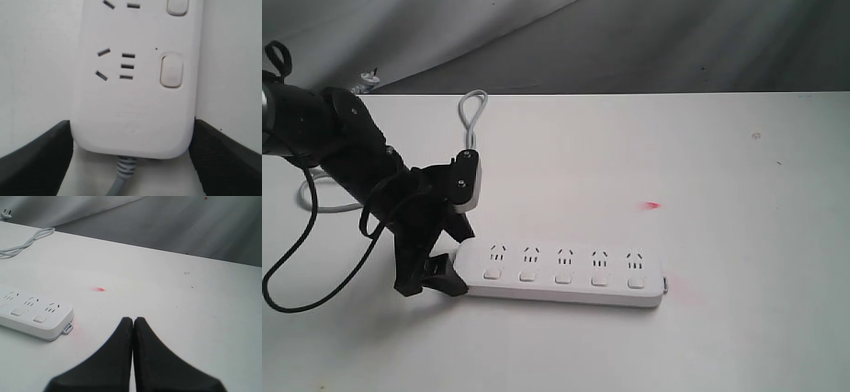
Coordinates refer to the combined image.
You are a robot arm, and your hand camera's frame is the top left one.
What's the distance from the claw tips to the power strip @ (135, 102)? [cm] 2.6 centimeters
